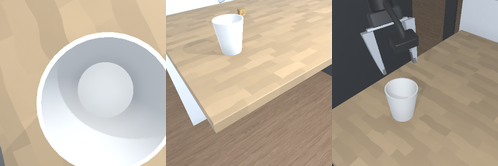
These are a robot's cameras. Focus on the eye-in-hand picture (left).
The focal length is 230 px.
Can you tell how far the cup at (108, 102) is from the camera?
Around 23.7 centimeters

How far from the camera would you say the spot at (47, 58) is?
Around 24.2 centimeters

Any idea how far the cup at (108, 102) is from the spot at (82, 88)?
Around 3.0 centimeters

Find the depth of the spot at (24, 40).
Around 24.3 centimeters

Compare the depth of the spot at (126, 78) and the spot at (139, 122). Which is farther?
The spot at (126, 78)

Identify whichever of the spot at (82, 88) and the spot at (102, 159) lies farther from the camera.
The spot at (82, 88)

Any idea how far the spot at (102, 159) is from the spot at (47, 58)?
Around 12.8 centimeters

What's the depth to the spot at (66, 52)?
Around 14.4 centimeters

